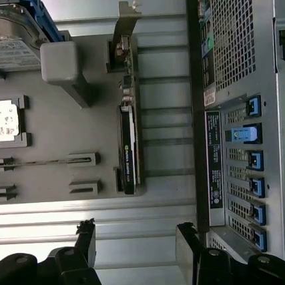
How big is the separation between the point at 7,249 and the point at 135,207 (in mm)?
180

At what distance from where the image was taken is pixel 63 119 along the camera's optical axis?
0.330 m

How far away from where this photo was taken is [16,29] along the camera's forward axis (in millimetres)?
210

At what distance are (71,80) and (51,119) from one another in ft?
0.482

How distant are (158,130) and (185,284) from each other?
20.6cm

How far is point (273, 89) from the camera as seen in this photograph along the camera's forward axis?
18.2cm

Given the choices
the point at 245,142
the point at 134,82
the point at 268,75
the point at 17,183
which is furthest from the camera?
the point at 17,183

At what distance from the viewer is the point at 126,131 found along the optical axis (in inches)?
10.21

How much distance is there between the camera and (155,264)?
342 millimetres

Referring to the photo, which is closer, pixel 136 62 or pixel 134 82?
pixel 134 82

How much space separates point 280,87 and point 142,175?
195 millimetres

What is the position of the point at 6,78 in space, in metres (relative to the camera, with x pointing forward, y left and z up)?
(0.325, 0.174, 0.082)

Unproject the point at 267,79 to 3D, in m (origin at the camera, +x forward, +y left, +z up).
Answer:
(0.189, -0.086, 0.044)

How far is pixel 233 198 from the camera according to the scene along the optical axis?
0.994 ft

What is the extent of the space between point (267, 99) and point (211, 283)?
14.5 cm

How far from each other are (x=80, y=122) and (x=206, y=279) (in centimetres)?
27.5

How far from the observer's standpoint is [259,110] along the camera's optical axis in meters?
0.199

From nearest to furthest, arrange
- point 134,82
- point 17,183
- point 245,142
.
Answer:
1. point 245,142
2. point 134,82
3. point 17,183

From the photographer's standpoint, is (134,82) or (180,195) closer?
(134,82)

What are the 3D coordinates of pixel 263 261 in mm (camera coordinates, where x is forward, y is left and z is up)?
(99, -45, -44)

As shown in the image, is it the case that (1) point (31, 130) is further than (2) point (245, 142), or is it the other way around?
(1) point (31, 130)

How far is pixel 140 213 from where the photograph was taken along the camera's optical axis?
34.2 centimetres

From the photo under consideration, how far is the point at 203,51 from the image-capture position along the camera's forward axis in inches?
12.63
